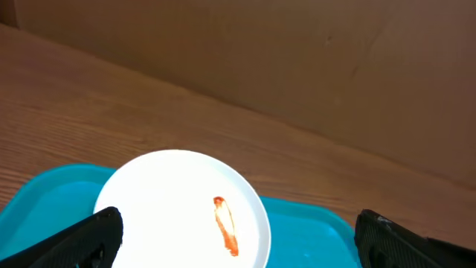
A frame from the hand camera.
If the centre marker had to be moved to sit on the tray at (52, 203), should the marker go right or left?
left
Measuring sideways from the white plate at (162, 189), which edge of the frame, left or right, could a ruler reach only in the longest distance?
right
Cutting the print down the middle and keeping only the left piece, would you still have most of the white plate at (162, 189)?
yes
